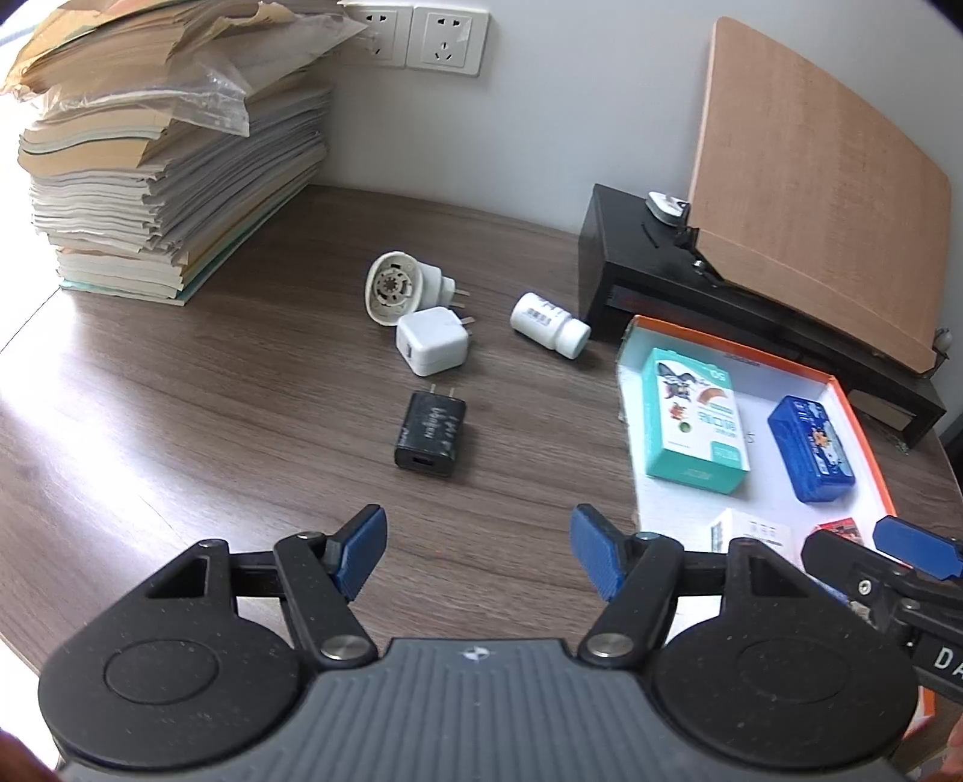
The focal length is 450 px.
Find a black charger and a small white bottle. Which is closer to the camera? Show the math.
Black charger: at (431, 435), depth ≈ 25.5 cm
Small white bottle: at (549, 325), depth ≈ 33.3 cm
Compare the depths: 25.5 < 33.3
Closer to the camera: black charger
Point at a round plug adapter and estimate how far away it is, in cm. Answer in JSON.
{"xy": [401, 289], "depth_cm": 32.3}
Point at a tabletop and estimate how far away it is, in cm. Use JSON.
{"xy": [181, 421], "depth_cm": 25.2}
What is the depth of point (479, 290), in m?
0.394
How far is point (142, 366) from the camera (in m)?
0.274
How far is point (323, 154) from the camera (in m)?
0.476
